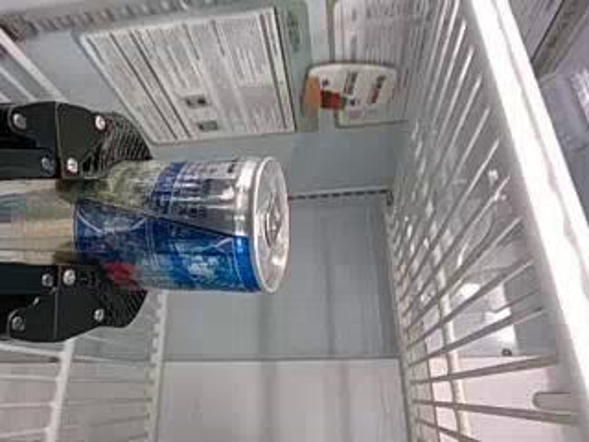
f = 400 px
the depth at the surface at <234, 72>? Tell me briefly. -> Roughly 306 mm.
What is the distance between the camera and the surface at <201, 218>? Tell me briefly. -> Depth: 140 mm.
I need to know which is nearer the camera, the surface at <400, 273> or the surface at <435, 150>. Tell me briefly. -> The surface at <435, 150> is closest.
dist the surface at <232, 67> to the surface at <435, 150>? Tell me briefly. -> Close to 160 mm.
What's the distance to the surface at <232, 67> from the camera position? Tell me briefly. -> Approximately 301 mm.
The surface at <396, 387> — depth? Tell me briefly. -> Maybe 416 mm.
